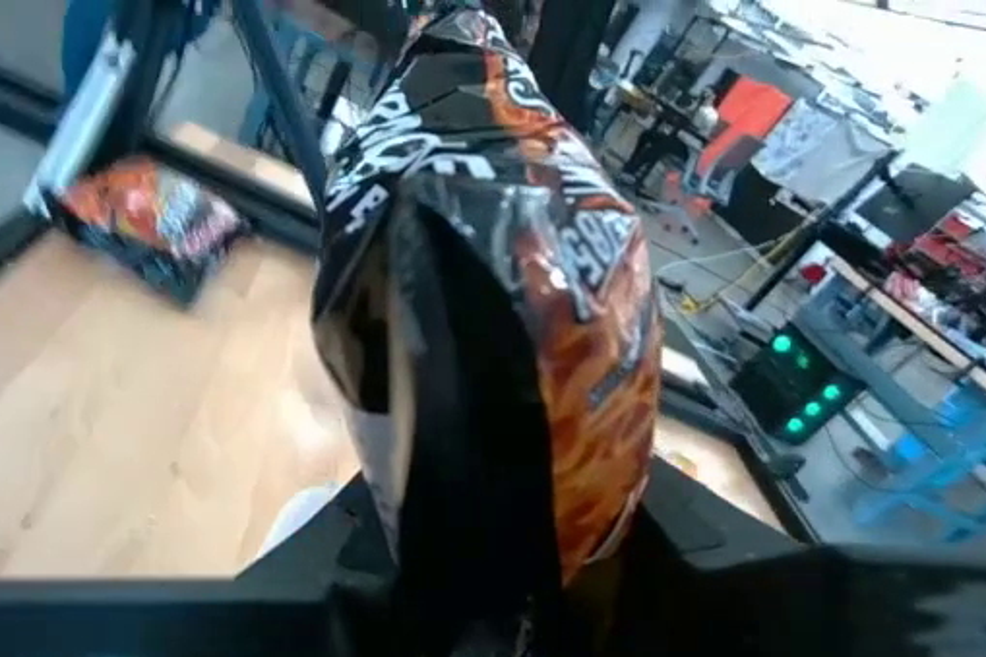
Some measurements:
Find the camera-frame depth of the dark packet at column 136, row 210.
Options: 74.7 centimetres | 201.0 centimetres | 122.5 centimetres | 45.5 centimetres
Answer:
45.5 centimetres
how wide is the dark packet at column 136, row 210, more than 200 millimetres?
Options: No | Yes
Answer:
No
